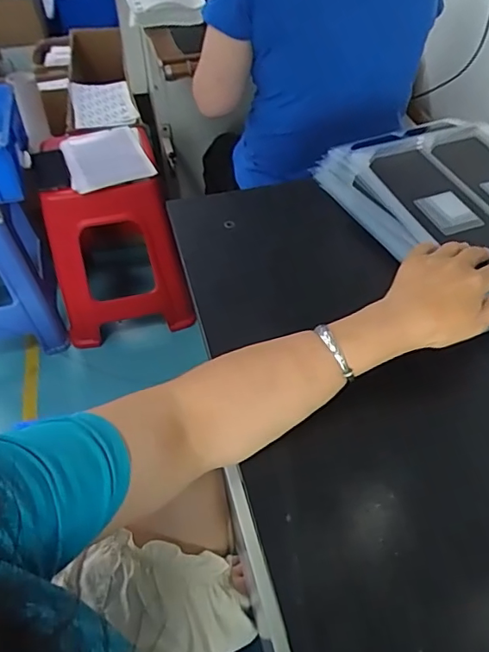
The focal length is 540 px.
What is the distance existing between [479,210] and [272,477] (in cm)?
39.3

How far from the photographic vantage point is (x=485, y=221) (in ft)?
1.976

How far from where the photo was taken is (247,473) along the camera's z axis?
1.481 feet

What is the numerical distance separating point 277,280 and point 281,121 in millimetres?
428

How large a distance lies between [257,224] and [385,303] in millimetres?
234

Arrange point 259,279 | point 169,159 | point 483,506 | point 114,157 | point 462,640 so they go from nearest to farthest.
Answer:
point 462,640 → point 483,506 → point 259,279 → point 114,157 → point 169,159

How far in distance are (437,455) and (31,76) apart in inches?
80.90

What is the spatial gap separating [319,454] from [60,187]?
3.271 feet

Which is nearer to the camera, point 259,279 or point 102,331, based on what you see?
point 259,279

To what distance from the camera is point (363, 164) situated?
2.264 ft

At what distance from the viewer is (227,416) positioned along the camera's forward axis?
1.411ft

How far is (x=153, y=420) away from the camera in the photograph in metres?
0.420

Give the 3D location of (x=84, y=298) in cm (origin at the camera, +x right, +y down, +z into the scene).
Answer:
(-44.0, -7.4, 147.6)

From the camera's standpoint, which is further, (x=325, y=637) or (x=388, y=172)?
(x=388, y=172)

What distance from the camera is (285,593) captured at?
1.273ft

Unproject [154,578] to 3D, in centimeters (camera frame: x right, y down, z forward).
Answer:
(-8.4, 23.6, 50.0)

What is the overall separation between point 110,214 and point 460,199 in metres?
0.873

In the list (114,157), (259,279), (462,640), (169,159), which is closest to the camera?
(462,640)

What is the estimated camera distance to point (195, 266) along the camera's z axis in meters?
0.630

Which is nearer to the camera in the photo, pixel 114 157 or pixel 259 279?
pixel 259 279

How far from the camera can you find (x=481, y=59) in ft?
4.705

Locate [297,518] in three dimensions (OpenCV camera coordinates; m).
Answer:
(0.042, 0.154, 0.426)

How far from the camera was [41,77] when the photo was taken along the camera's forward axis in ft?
6.433
